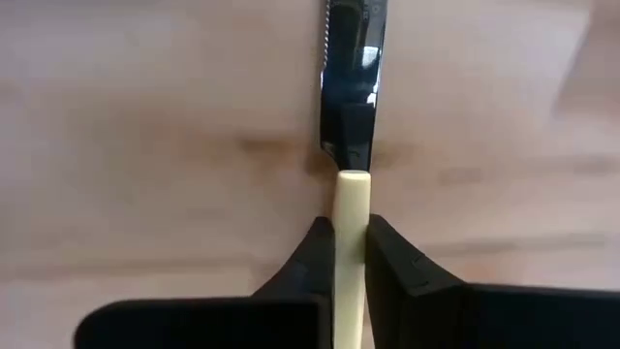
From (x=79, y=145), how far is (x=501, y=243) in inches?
6.30

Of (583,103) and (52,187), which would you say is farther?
(583,103)

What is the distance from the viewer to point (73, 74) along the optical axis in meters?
0.078

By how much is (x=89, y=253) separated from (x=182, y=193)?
36mm

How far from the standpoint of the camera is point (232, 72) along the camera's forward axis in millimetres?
86

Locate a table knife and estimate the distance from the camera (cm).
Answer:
[352,190], 9.7 cm

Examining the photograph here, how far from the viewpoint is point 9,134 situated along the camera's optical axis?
81mm

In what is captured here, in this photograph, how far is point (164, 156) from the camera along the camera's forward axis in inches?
3.60

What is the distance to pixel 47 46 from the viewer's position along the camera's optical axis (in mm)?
75

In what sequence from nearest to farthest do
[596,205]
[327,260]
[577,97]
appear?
[327,260], [577,97], [596,205]

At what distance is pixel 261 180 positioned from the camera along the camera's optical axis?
0.332ft

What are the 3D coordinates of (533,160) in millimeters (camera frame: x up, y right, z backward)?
(6, 84, -121)

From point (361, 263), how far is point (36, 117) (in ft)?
0.307

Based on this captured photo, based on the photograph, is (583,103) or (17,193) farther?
(583,103)

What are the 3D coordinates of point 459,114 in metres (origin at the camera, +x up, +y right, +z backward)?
(0.020, 0.049, -0.106)

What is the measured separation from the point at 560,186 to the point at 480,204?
0.037 m

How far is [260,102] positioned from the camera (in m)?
0.090

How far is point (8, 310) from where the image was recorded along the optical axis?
4.02 inches
